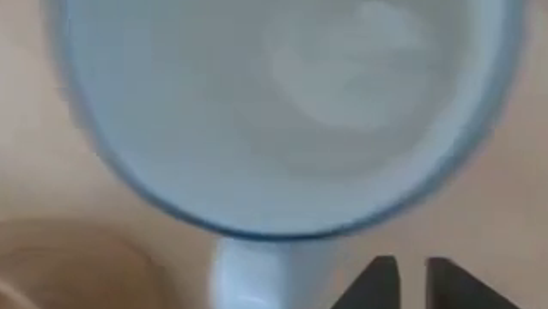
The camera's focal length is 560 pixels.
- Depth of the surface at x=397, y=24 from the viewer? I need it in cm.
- ~17.5cm
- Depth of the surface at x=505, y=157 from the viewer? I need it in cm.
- ~18.8cm
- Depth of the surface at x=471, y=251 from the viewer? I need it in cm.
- ~19.5cm
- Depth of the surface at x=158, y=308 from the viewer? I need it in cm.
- ~22.4cm
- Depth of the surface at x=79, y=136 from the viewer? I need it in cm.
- ~23.7cm
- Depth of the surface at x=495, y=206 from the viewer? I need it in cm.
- ~19.1cm
